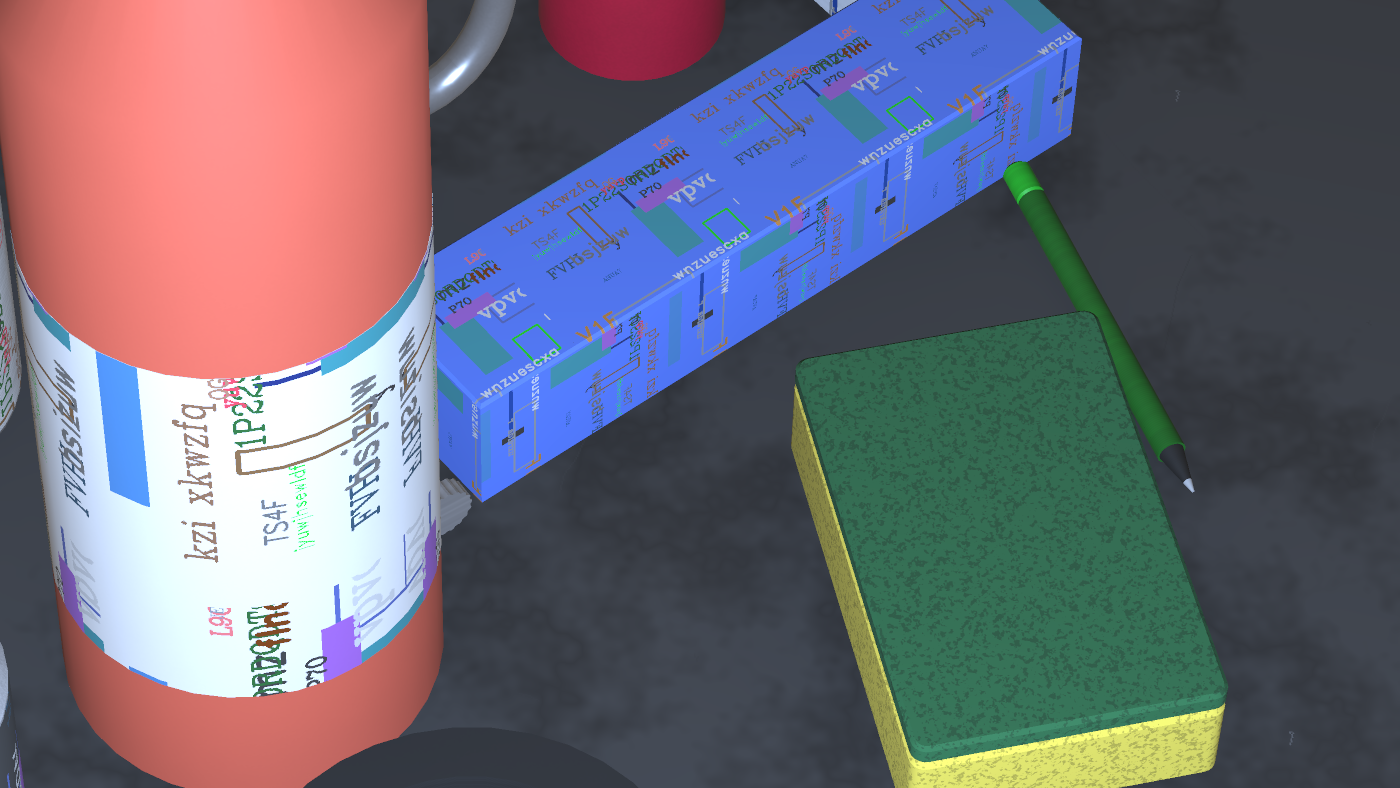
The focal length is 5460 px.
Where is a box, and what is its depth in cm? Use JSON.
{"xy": [732, 217], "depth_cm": 129.5}
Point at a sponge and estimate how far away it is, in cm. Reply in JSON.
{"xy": [1006, 561], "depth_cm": 124.2}
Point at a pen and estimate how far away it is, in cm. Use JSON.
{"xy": [1096, 304], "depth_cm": 132.0}
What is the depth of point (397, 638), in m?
1.218
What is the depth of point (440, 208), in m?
1.343
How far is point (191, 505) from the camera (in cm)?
115.0
